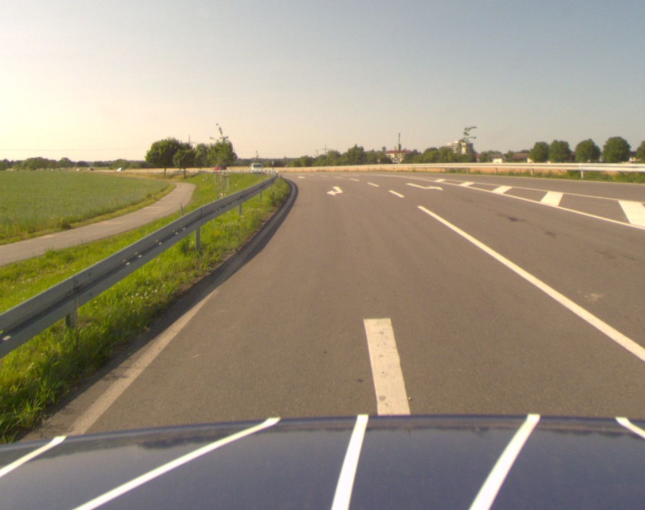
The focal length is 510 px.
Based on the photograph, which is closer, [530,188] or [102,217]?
[530,188]

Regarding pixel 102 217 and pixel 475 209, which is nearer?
pixel 475 209

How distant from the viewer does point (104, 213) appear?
3272cm

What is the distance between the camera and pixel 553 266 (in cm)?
709

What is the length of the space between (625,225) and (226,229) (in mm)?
8495

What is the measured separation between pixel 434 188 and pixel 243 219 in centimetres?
1112

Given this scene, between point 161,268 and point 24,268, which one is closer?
point 161,268

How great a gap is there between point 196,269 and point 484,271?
4.35 meters

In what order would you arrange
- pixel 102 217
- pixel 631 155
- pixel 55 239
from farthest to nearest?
pixel 631 155 → pixel 102 217 → pixel 55 239

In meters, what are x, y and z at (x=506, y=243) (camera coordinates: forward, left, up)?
(8.93, -3.36, 0.21)

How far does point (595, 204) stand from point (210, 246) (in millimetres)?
10669

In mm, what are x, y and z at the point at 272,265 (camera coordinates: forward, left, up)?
(8241, 737, -123)

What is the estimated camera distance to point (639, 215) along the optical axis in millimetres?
11206

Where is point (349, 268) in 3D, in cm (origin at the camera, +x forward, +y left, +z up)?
(770, -46, -17)

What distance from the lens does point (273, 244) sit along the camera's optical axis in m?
9.98

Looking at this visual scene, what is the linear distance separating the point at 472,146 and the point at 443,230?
121ft

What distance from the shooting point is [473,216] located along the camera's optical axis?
1242cm

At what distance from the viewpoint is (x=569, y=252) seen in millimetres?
7869

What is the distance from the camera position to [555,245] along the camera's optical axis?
8.44 meters

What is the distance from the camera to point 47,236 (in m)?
22.1

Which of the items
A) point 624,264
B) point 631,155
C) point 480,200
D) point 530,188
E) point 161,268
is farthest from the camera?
point 631,155

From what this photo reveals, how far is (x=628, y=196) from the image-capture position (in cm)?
1489

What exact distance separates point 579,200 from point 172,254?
12.4 meters
